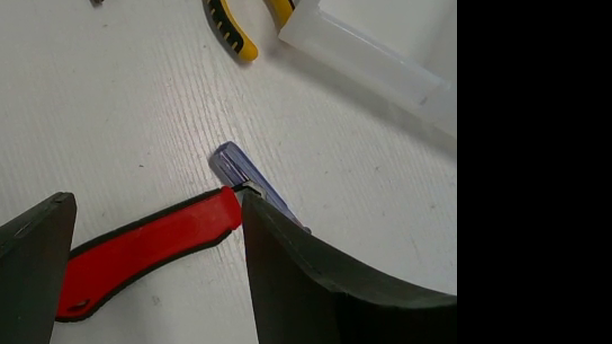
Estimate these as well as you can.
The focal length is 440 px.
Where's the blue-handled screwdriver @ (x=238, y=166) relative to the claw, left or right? That's right.
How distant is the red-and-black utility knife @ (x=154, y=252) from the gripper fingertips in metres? Distance is 0.125 metres.
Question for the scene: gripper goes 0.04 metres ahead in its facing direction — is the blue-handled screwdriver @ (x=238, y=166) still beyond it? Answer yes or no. Yes.
